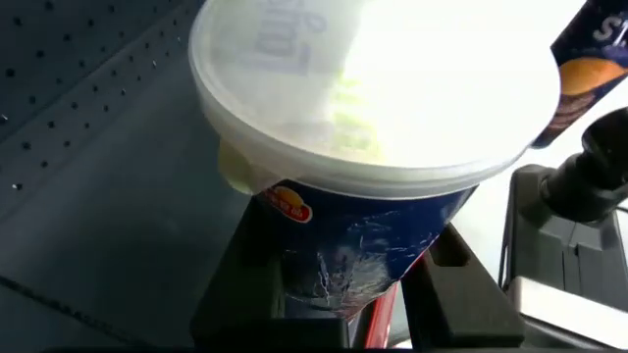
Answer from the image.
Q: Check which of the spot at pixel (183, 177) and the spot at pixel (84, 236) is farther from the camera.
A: the spot at pixel (183, 177)
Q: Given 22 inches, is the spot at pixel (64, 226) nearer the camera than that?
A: yes
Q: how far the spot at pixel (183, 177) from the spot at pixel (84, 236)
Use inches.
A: 3.5 inches
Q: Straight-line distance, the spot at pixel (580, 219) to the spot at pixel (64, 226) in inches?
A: 24.0 inches
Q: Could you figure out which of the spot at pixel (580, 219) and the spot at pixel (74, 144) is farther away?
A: the spot at pixel (580, 219)
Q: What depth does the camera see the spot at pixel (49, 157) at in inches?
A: 10.9 inches
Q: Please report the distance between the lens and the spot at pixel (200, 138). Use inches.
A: 12.9 inches
